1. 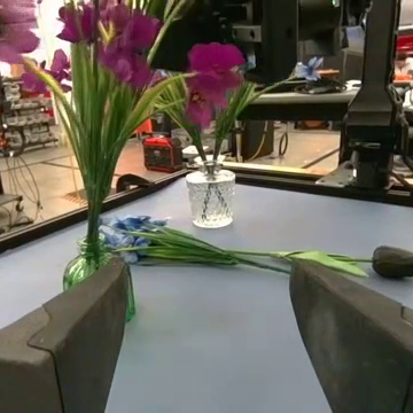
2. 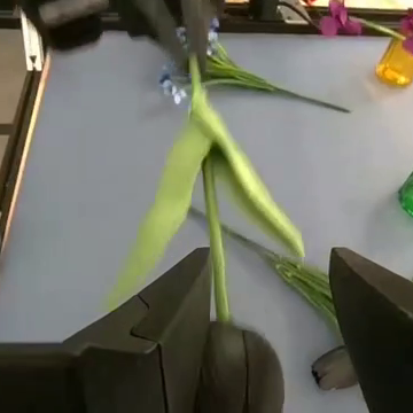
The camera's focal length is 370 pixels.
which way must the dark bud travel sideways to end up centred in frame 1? left
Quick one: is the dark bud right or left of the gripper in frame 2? right
